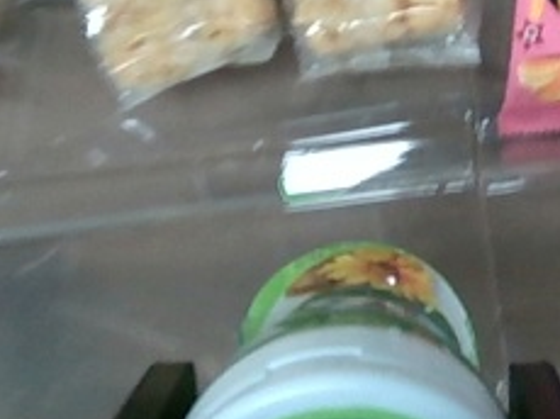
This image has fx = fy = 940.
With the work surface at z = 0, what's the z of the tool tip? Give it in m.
0.235 m

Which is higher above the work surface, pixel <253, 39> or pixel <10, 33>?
pixel <253, 39>

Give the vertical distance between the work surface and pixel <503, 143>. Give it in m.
0.046 m

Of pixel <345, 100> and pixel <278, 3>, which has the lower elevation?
pixel <345, 100>

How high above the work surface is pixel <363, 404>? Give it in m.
0.266 m

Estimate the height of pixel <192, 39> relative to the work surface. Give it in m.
0.051 m

